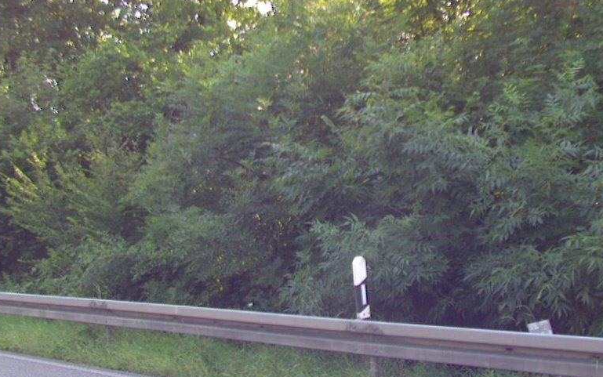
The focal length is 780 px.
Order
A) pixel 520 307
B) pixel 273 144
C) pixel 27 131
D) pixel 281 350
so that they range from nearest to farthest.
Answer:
pixel 520 307, pixel 281 350, pixel 273 144, pixel 27 131

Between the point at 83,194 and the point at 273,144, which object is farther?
the point at 83,194

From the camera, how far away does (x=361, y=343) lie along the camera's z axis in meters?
7.06

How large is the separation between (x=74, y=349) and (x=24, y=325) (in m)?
2.78

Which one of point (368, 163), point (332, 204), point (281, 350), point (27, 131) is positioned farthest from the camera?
point (27, 131)

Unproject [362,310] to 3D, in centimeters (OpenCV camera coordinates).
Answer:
(56, 110, 719)

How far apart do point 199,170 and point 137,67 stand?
36.3 feet

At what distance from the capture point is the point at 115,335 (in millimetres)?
9528

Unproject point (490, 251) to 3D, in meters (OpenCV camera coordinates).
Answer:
(1.90, 0.61, 7.94)

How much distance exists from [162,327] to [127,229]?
5.88 meters

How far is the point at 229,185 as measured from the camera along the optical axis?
12.3 metres

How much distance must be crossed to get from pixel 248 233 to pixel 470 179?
10.6 ft

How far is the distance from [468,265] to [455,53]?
3.56 metres

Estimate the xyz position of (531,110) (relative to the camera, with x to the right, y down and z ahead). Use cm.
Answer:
(258, -84, 900)

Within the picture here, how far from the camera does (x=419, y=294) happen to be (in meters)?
7.99

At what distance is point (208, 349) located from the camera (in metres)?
8.67

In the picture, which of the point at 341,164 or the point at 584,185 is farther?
the point at 341,164

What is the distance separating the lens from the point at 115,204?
15.5m

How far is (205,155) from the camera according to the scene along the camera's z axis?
11.2m

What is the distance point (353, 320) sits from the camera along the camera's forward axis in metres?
8.25

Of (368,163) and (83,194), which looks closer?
(368,163)

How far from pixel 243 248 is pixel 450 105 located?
326 centimetres

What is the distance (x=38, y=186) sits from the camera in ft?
51.6
